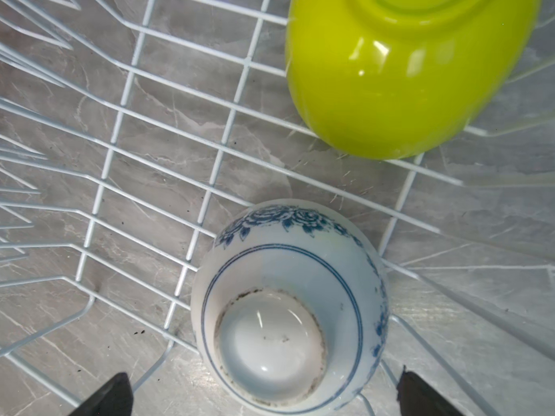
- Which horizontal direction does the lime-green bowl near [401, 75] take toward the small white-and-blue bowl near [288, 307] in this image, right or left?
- Left
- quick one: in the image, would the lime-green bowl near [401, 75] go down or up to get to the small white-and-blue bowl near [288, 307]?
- Down
